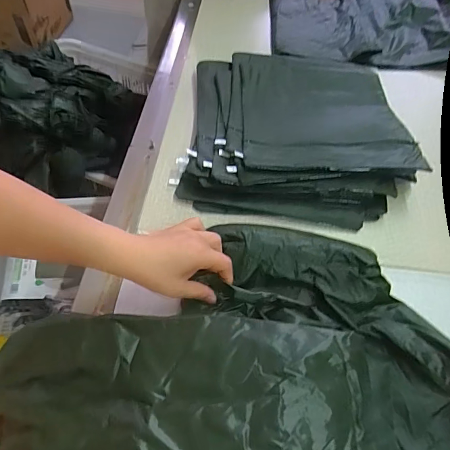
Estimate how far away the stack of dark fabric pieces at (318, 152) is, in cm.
64.8
